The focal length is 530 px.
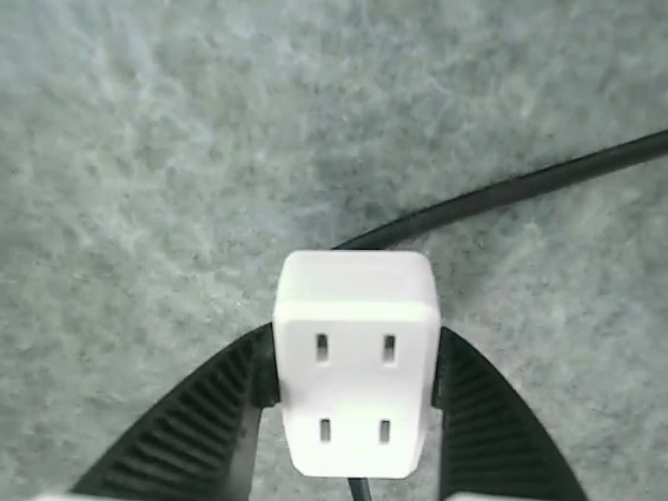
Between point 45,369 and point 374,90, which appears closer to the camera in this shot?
point 374,90

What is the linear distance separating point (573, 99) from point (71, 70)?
0.11 metres

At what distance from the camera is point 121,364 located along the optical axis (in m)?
0.15

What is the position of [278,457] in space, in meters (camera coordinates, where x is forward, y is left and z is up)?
(0.170, 0.018, -0.066)

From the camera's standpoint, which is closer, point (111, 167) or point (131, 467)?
point (131, 467)

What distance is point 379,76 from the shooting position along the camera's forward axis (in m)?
0.11

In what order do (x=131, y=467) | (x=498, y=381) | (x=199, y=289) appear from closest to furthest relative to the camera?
(x=131, y=467) < (x=498, y=381) < (x=199, y=289)

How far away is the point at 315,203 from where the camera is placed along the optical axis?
0.417ft

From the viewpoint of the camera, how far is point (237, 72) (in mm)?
114

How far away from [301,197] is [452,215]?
0.120 ft

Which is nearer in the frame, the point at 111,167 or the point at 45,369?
the point at 111,167

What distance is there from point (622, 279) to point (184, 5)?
0.12m

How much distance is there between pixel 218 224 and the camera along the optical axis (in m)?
0.13

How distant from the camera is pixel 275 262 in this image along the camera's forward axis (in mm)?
135

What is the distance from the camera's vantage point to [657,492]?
176 millimetres

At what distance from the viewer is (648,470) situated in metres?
0.17

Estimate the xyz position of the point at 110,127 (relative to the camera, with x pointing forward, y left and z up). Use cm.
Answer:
(12.0, 5.0, 2.7)

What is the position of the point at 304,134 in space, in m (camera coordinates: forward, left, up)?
(0.120, 0.007, 0.026)

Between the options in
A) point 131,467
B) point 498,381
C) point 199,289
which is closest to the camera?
point 131,467

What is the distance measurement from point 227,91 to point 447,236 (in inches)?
2.41

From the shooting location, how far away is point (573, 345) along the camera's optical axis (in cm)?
14.7

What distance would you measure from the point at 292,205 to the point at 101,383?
8.0cm

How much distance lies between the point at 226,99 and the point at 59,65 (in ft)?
0.12
